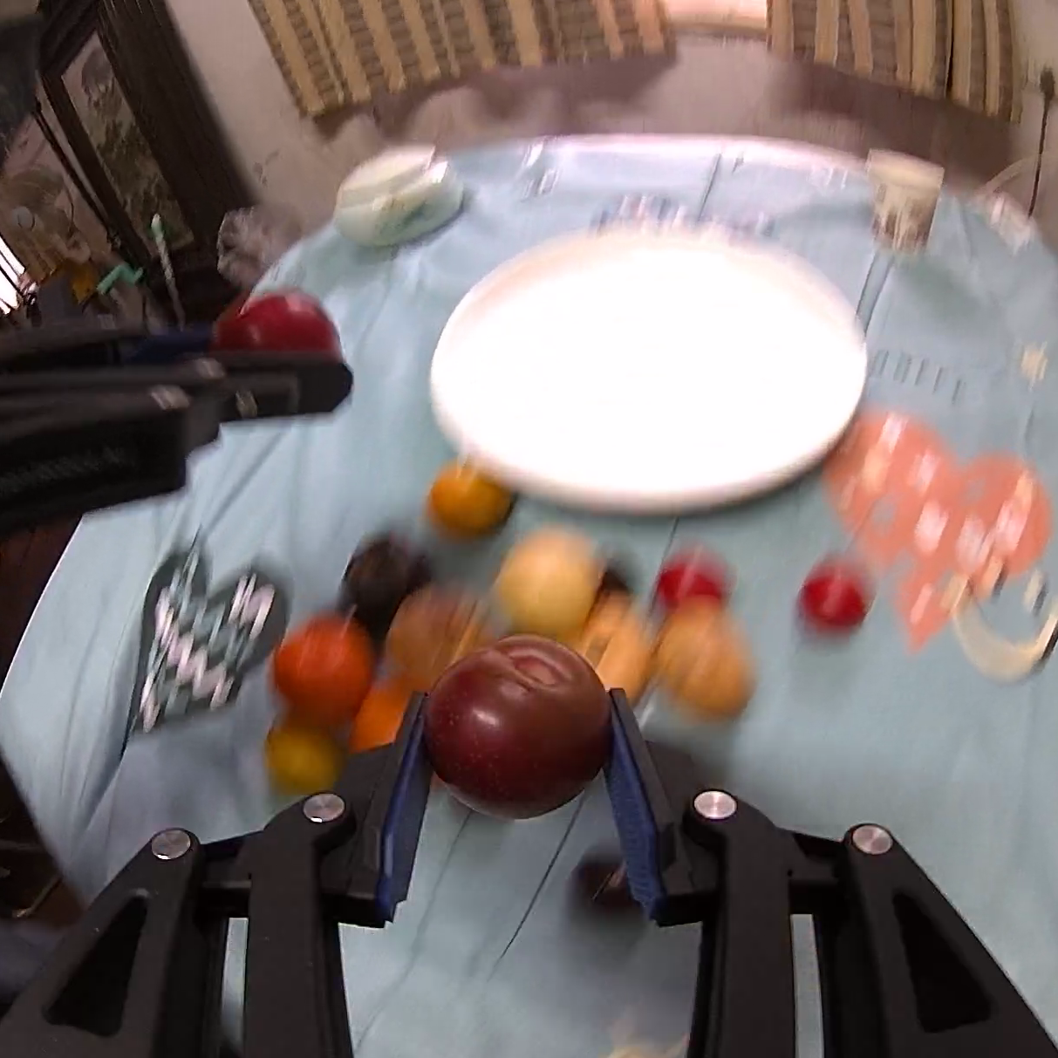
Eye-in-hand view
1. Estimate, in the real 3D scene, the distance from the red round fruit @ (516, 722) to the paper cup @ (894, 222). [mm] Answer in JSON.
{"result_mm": 498}
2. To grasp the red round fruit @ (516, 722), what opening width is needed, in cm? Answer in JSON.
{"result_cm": 3.8}
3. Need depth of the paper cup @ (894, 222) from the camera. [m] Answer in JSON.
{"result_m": 0.301}
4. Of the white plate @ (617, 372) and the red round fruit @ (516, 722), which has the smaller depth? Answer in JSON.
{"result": "red round fruit"}
